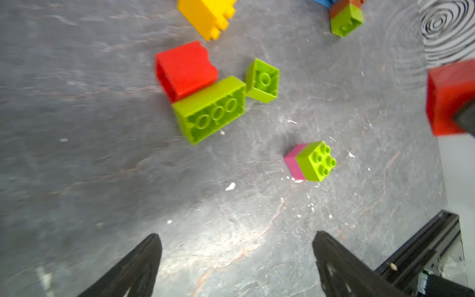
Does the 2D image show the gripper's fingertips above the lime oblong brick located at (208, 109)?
No.
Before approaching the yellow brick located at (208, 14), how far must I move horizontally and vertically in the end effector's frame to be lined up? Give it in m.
Aligning the claw with the yellow brick located at (208, 14) in the gripper's frame takes 0.025 metres left and 0.122 metres up.
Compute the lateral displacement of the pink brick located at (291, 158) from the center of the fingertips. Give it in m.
Looks like 0.066 metres right.
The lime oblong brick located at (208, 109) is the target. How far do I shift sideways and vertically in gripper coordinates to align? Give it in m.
The sideways and vertical offset from the gripper's axis to the lime oblong brick located at (208, 109) is 0.024 metres left and 0.051 metres up.
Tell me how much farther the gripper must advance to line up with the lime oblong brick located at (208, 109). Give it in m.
0.081 metres from the fingertips.
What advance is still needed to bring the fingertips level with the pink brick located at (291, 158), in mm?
That'd be 112 millimetres.
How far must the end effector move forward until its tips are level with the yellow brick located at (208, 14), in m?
The yellow brick located at (208, 14) is 0.123 metres ahead.
